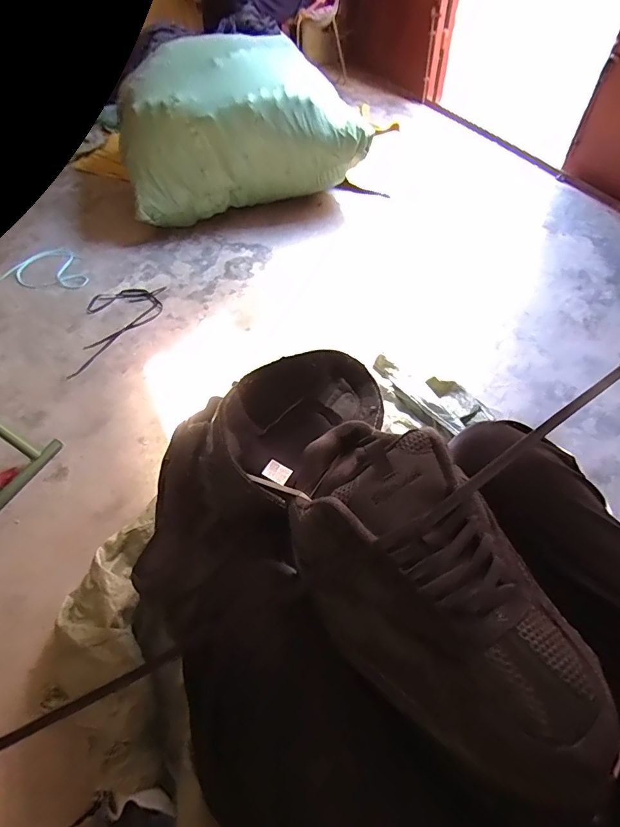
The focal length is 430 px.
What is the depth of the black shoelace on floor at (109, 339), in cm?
114.8
